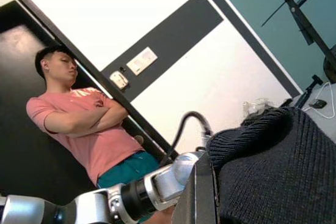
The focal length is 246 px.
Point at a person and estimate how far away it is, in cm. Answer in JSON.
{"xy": [92, 137], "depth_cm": 121.0}
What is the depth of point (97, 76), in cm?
130.0
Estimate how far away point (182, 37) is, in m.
1.420
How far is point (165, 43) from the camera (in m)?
1.393
